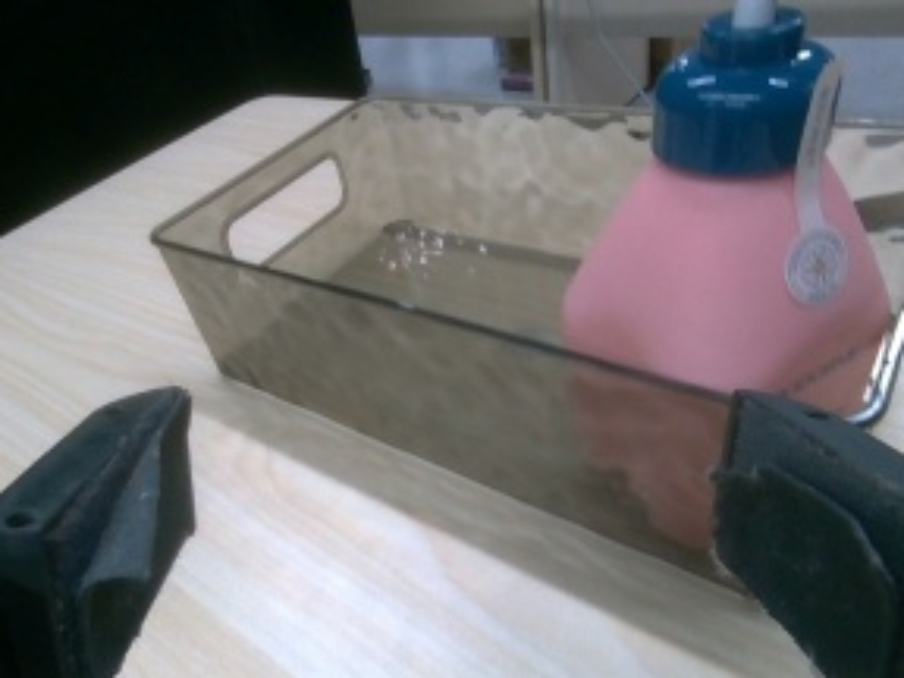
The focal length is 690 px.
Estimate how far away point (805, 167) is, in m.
0.146
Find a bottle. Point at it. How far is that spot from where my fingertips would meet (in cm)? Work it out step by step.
Where the fingertips would meet: pixel (442, 416), depth ≈ 11.2 cm
Bottle: pixel (729, 296), depth ≈ 15.4 cm
Ahead = object depth - fingertip depth = 15.4 - 11.2 = 4.2 cm
Right of the fingertips ≈ 6.9 cm
Down from the fingertips ≈ -2.5 cm
Total distance = √(ahead² + right² + down²) = √(4.2² + 6.9² + (-2.5)²) = 8.5 cm
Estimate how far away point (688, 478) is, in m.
0.177
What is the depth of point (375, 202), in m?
0.379
